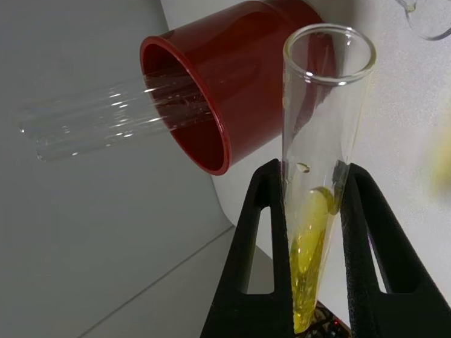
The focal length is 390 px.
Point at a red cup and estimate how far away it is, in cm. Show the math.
Pixel: (225, 48)
Endpoints: (217, 12), (274, 137)
Size in pixels = sqrt((274 - 217)^2 + (137 - 12)^2) = 137 px
True size ≈ 7.3 cm
Distance = focal length * true size / size in pixels = 390 * 7.3 / 137 = 20.8 cm
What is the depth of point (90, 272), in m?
0.474
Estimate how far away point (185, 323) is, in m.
0.662
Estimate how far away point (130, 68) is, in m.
0.393
